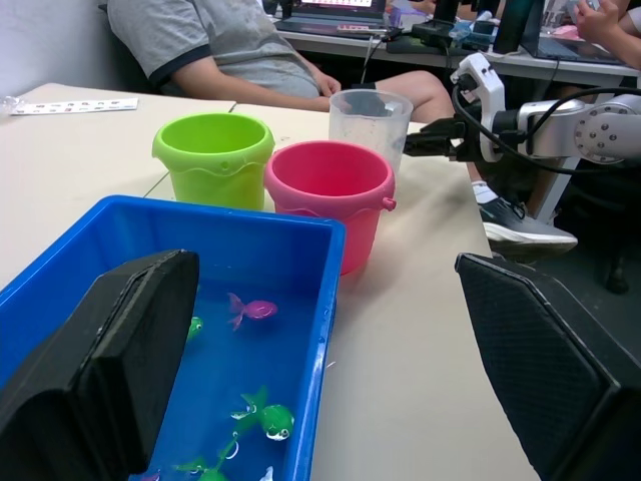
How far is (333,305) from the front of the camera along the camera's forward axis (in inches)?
9.32

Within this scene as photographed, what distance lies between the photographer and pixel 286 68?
0.990m

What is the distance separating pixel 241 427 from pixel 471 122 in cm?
38.6

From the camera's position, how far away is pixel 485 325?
8.4 centimetres

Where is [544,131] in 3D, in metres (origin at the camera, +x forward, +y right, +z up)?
(0.411, 0.241, 0.112)

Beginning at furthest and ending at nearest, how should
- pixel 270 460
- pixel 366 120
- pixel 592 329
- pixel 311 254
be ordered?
pixel 366 120, pixel 311 254, pixel 270 460, pixel 592 329

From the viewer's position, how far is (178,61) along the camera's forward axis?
87.7 centimetres

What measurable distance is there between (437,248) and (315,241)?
17.9cm

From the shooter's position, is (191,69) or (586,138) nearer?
(586,138)

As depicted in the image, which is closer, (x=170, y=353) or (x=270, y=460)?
(x=170, y=353)

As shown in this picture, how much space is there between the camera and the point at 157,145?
1.220ft

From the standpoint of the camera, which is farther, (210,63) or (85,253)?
(210,63)

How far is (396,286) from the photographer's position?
0.373m

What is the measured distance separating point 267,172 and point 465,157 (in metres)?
0.269

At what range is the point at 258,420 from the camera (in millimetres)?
242

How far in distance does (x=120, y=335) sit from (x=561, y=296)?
0.072 metres

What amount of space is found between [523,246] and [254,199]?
0.671m

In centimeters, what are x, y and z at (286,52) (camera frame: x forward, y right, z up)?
(99.8, -7.7, 47.3)

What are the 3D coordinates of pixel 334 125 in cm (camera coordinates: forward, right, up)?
(45.5, 1.9, 13.0)

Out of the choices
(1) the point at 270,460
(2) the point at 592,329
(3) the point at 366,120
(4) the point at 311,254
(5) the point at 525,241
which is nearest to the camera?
(2) the point at 592,329

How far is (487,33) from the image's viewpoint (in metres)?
1.217

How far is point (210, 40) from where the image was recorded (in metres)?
0.925

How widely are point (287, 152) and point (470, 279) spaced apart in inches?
11.69
